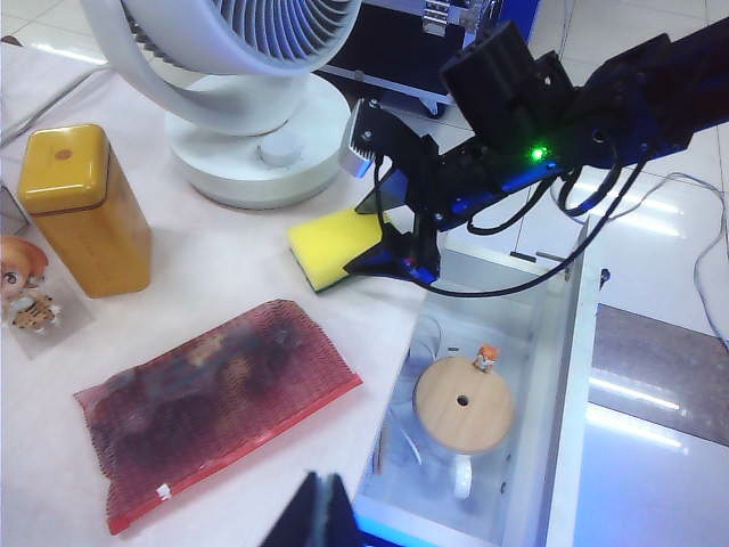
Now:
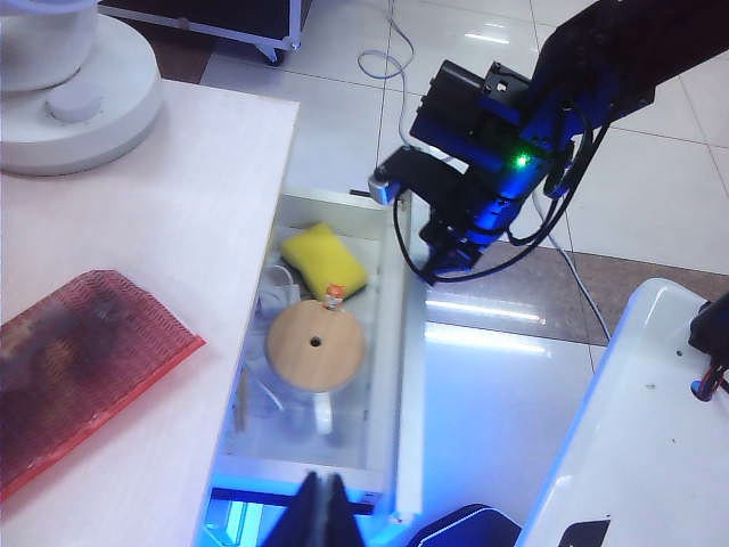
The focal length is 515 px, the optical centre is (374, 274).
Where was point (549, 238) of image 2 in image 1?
[707, 322]
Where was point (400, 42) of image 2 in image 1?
hidden
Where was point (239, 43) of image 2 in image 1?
[405, 96]
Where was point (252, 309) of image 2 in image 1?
[403, 355]
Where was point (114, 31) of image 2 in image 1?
[318, 88]
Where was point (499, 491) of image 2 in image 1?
out of view
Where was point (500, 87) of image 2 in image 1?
moved
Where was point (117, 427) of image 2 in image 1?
[276, 447]
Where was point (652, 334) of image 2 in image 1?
out of view
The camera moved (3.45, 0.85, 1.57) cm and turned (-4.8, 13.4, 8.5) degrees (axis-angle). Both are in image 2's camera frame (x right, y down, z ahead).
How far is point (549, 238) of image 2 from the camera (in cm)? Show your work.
Same point in image 1: (707, 322)
Lens distortion: small
With the camera's turn undone = (707, 322) rotated by (4.8, -13.4, -8.5) degrees = (556, 240)
Parallax in x = 556 - 549 = 7 px, too small to triangulate
Estimated depth ≈ 157.7 cm
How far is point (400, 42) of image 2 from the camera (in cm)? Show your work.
Same point in image 1: hidden, so can't triangulate
Estimated depth ≈ 203.0 cm
